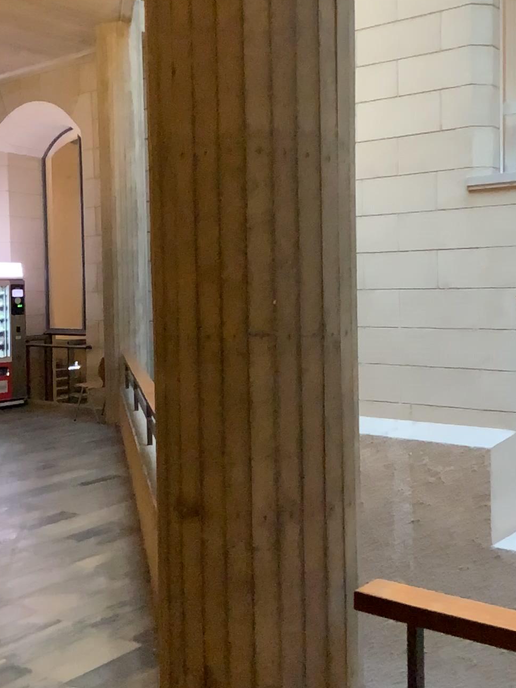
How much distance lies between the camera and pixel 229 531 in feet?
6.67

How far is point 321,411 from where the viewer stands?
6.74 ft

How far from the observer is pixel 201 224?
2009 millimetres

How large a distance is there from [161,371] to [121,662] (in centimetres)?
215

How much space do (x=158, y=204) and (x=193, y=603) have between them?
98 centimetres

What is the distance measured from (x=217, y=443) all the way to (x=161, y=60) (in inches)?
36.7

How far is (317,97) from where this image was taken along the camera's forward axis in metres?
1.99

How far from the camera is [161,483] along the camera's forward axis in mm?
2125

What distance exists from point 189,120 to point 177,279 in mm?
382

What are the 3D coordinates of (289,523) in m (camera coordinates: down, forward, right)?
(0.43, 2.04, 0.07)

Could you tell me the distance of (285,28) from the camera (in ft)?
6.41

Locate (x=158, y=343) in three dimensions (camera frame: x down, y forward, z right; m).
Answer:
(0.00, 2.14, -0.25)

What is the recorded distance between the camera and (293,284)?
1.99 m

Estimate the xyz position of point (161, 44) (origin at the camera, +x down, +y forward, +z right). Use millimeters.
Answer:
(-723, 2024, -233)

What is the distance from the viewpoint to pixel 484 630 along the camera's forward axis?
183 cm

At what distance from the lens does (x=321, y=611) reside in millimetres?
2111
